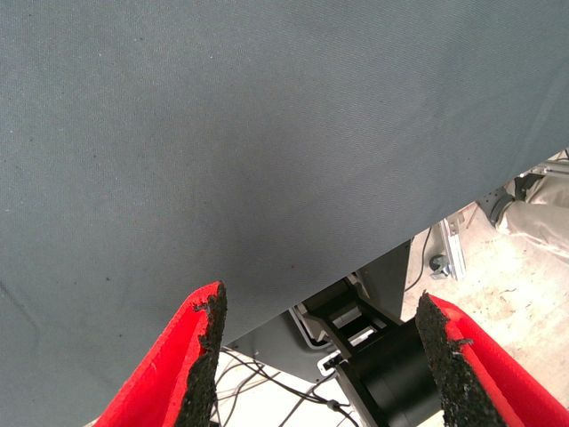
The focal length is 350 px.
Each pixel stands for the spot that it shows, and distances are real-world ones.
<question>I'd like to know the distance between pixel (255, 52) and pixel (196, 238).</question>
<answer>approximately 4.4 in</answer>
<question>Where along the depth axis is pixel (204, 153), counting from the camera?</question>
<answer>approximately 7.7 in</answer>
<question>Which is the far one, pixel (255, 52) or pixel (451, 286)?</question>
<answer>pixel (451, 286)</answer>
